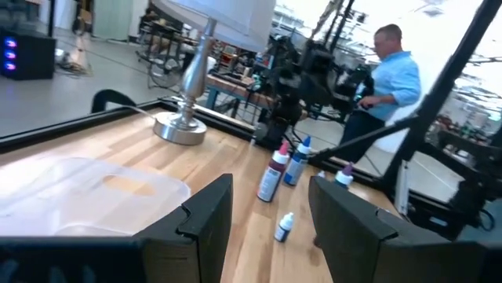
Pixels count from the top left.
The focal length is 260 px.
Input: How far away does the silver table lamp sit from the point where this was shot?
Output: 0.461m
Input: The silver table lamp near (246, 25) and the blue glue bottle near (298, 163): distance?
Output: 0.303m
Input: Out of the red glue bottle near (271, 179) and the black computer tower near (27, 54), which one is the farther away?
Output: the black computer tower
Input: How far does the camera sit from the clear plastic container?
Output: 0.333m
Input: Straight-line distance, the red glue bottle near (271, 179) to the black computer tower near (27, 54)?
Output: 3.799m
